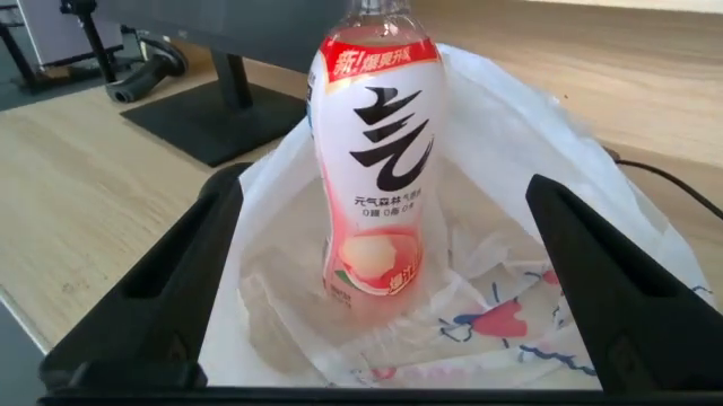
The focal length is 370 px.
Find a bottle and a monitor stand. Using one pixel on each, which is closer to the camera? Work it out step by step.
Bottle: at (377, 84), depth ≈ 14.2 cm
Monitor stand: at (219, 118), depth ≈ 49.7 cm
Depths: 14.2 < 49.7
Answer: bottle
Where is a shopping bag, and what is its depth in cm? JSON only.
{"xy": [482, 334], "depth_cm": 23.7}
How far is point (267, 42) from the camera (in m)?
0.36
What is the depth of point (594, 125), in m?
0.46
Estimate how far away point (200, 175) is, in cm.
40.7
